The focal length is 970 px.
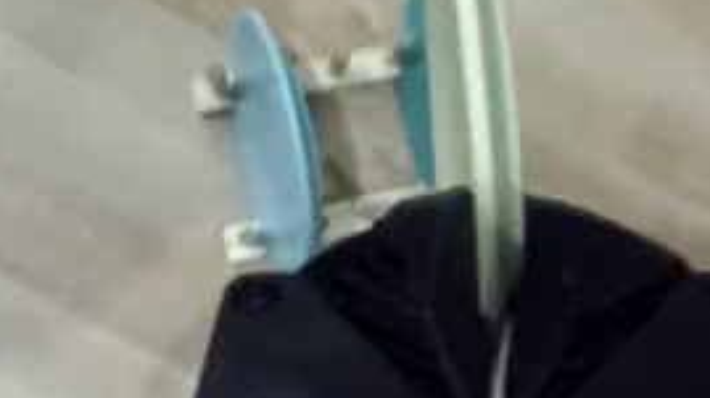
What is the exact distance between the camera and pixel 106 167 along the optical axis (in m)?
0.448

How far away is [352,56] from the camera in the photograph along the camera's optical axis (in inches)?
17.30

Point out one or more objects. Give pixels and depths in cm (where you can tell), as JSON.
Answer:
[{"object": "pale cream-yellow plate", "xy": [465, 59]}, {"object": "dish rack", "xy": [325, 77], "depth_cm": 44.1}]

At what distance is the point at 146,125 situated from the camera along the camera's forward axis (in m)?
0.450

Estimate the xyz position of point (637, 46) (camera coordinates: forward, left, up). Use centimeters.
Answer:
(46.6, -14.1, 7.7)

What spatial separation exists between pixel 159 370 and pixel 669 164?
258 mm

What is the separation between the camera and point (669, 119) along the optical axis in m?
0.466

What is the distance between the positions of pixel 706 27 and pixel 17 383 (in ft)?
1.188

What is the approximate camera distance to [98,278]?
0.447 metres

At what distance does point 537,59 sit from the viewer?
0.462 m

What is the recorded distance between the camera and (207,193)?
0.451 m

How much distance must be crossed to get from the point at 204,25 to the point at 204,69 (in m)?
0.021

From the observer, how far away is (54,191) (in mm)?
447

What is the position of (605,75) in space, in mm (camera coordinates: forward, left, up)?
(465, -124, 61)
